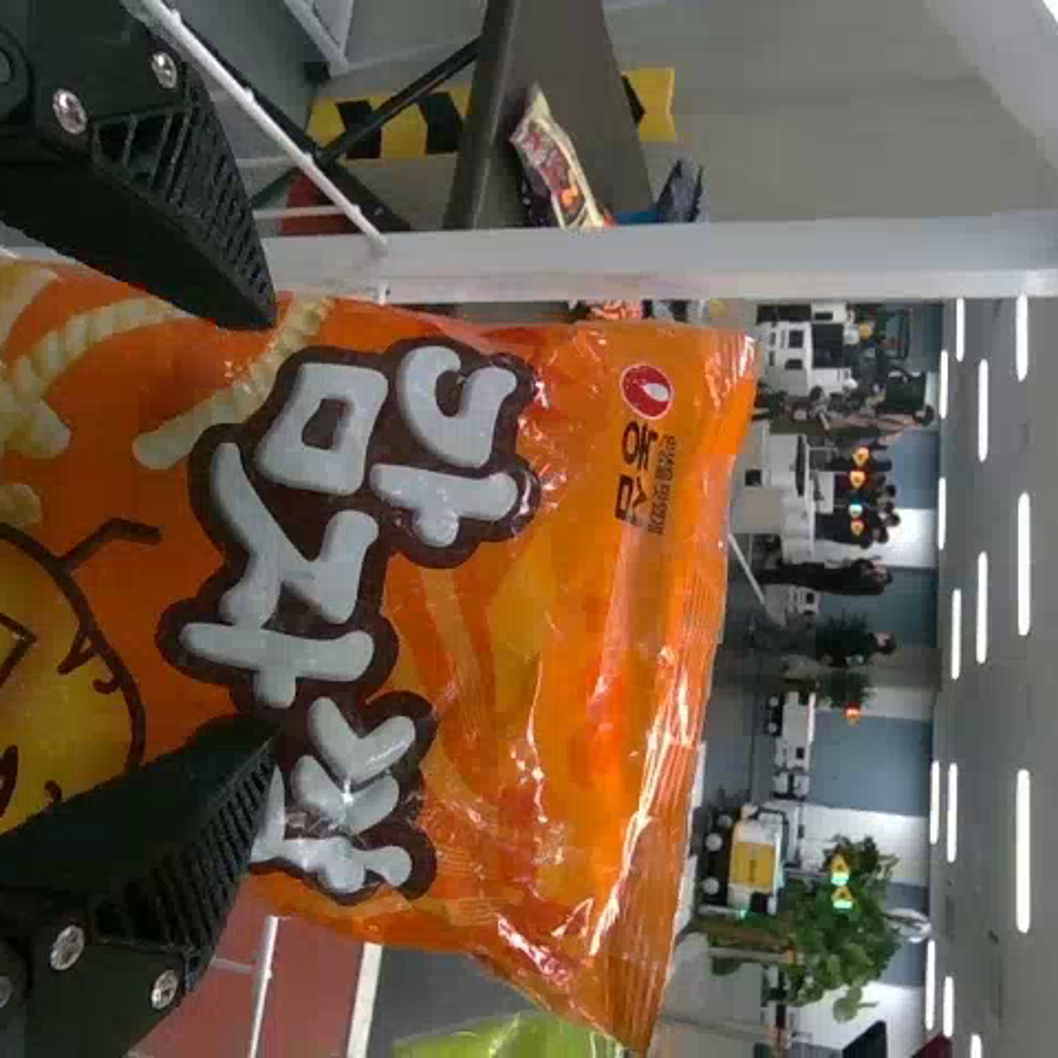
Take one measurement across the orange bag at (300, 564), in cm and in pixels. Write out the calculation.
True span ≈ 12.3 cm
Edge pixels: (267, 892), (328, 300)
Span in pixels = √((328 - 267)² + (892 - 300)²) = 595 px
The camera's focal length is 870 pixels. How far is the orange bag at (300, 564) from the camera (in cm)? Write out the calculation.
Depth = focal length · true span / span in pixels = 870 · 12.3 / 595 = 18.0 cm
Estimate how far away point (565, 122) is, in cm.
119.2
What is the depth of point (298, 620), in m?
0.168
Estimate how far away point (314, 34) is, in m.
1.756
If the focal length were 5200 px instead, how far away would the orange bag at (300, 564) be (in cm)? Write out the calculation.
Depth = focal length · true span / span in pixels = 5200 · 12.3 / 595 = 107.5 cm
